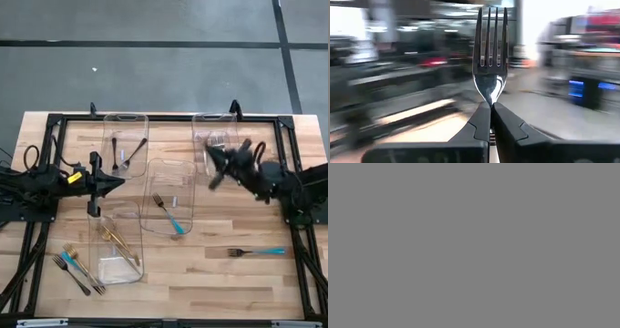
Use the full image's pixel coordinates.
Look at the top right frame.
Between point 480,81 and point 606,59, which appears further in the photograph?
point 606,59

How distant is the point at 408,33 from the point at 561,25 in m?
3.407

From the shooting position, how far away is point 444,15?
3.677 metres

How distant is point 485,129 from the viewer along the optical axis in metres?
0.067

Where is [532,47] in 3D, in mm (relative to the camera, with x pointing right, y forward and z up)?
(1559, 4242, 917)

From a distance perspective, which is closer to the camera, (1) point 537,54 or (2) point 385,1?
(2) point 385,1

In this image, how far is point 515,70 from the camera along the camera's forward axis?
4673 millimetres

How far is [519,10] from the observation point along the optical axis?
4293 millimetres

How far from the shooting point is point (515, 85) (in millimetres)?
3871

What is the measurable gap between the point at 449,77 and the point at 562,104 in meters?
2.175

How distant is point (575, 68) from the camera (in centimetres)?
306.5

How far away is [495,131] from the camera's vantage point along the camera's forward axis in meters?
0.090

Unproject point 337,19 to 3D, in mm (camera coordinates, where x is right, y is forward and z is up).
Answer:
(-2264, 2625, 1019)

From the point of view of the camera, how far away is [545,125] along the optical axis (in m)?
2.165

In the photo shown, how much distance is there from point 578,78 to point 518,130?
329.2cm

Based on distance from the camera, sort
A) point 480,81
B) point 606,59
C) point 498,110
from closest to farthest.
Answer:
point 498,110, point 480,81, point 606,59

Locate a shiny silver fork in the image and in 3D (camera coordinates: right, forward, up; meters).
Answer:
(490, 81), at (0.012, 0.121, 0.000)

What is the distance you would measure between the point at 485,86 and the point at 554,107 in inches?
114.33
